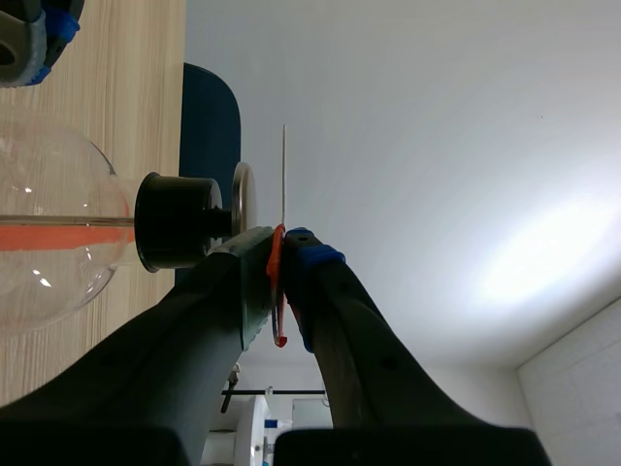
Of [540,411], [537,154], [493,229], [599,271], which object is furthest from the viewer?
[540,411]

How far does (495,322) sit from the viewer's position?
2003 millimetres

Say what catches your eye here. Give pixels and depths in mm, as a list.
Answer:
- flat metal plate (244, 208): 135 mm

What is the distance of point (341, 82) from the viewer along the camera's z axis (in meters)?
0.969

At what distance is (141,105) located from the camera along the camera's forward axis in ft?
1.341

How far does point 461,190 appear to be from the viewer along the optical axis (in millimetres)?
1252

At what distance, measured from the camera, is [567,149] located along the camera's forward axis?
1.122m

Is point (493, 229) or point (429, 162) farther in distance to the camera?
point (493, 229)

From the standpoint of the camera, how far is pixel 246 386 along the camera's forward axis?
2.437m

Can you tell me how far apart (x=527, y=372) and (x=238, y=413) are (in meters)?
1.846

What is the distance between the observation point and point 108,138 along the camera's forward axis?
1.113 ft

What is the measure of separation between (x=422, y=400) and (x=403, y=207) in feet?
4.225

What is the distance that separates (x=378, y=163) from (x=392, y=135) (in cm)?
10.6

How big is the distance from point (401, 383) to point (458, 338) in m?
2.317

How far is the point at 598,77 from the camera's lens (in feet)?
3.133

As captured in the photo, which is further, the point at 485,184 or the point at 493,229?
the point at 493,229

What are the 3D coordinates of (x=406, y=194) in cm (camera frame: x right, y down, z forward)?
(29.8, -12.0, 126.5)

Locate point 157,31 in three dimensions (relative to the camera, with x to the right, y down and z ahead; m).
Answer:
(-0.190, -0.239, 0.450)
